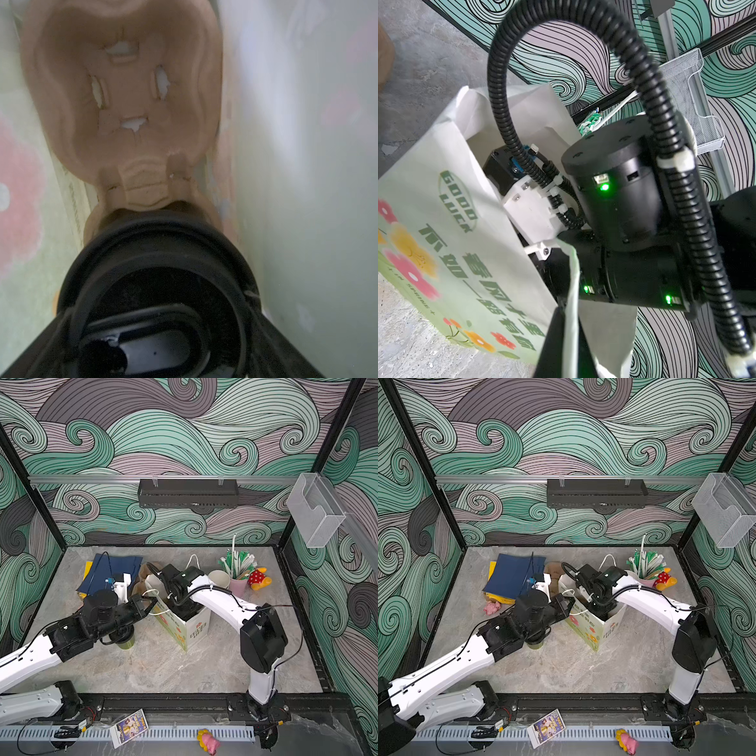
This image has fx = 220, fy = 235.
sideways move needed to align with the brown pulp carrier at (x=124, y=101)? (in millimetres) left 21 mm
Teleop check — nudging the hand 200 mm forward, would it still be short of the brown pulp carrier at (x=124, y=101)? nope
